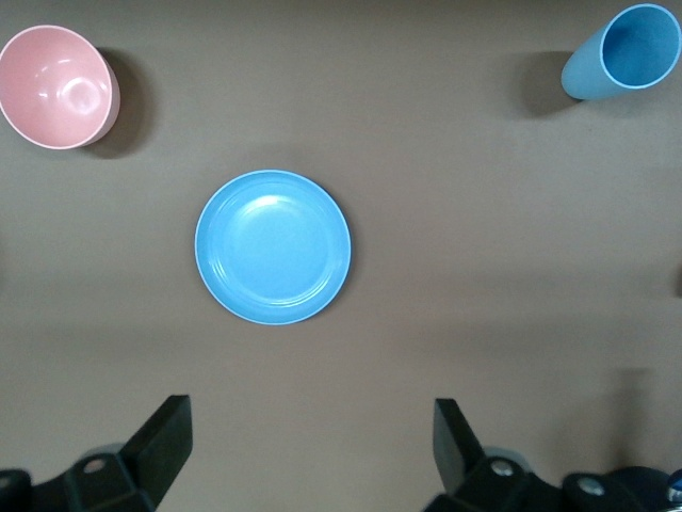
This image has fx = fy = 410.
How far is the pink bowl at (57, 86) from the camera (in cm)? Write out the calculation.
True size ≈ 13.5 cm
Edge pixels: (60, 27), (60, 148)
Size in the image = 148 - 27 = 121 px
Distance = focal length × true size / size in the image = 410 × 13.5 / 121 = 45.7 cm
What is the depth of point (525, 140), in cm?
51.4
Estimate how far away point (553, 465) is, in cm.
57.9
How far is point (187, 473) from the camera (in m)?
0.596
